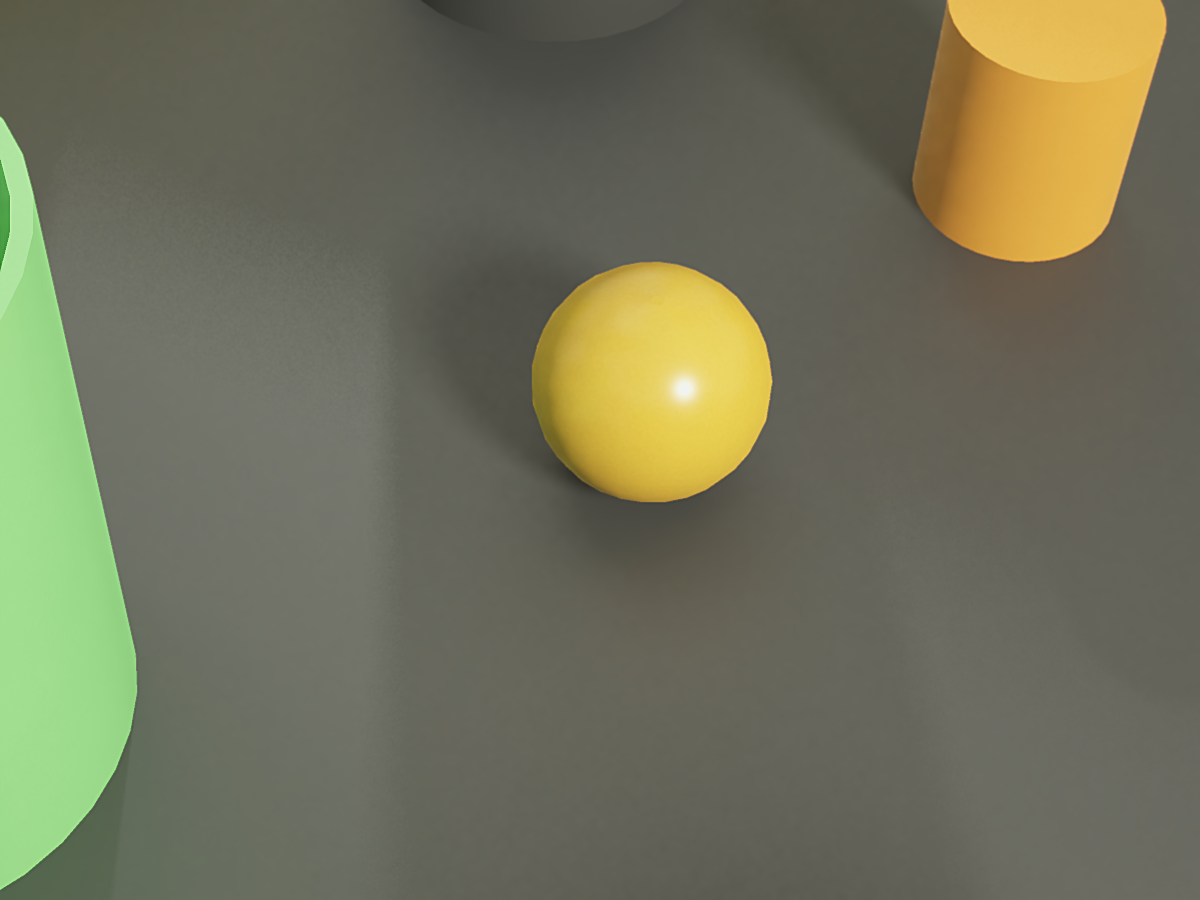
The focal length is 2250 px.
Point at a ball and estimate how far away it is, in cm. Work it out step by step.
Pixel: (651, 382)
Edges: (532, 382), (771, 382)
Apparent span = 771 - 532 = 239 px
Actual span ≈ 4.2 cm
Distance from the camera = focal length * actual span / apparent span = 2250 * 4.2 / 239 = 39.5 cm
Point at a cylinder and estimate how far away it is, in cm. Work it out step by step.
Pixel: (1033, 120)
Edges: (928, 99), (1132, 140)
Apparent span = sqrt((1132 - 928)^2 + (140 - 99)^2) = 208 px
Actual span ≈ 4.0 cm
Distance from the camera = focal length * actual span / apparent span = 2250 * 4.0 / 208 = 43.3 cm
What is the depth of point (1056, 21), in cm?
42.9
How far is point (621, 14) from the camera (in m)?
0.491
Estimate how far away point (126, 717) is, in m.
0.375
